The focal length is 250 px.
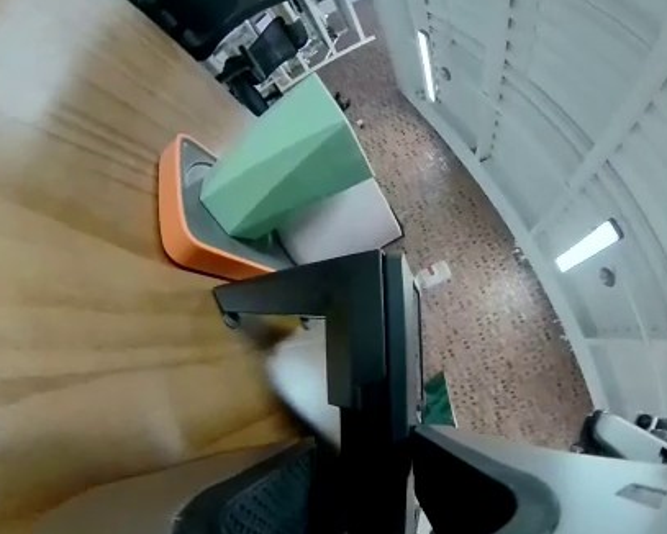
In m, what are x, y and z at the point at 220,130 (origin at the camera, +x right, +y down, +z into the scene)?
(-0.122, -0.150, 0.246)

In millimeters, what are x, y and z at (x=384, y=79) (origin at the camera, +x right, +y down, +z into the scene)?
(876, -3516, 4069)

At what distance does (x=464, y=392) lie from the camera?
100.75 inches

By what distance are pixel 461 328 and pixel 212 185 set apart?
3218mm

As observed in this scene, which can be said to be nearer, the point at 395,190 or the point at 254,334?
the point at 254,334

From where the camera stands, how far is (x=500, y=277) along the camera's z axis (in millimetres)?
2731

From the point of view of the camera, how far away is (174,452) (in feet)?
0.209

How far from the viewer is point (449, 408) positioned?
2149 mm

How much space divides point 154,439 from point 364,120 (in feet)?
15.446

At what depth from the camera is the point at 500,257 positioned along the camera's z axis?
2.785 m

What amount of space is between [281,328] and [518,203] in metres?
3.881

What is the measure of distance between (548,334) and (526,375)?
0.574 m

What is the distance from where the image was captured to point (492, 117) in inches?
98.63

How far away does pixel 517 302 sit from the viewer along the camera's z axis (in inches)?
101.47

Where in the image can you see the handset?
(369, 403)

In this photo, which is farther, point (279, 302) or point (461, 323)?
point (461, 323)

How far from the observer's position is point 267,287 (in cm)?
11.4
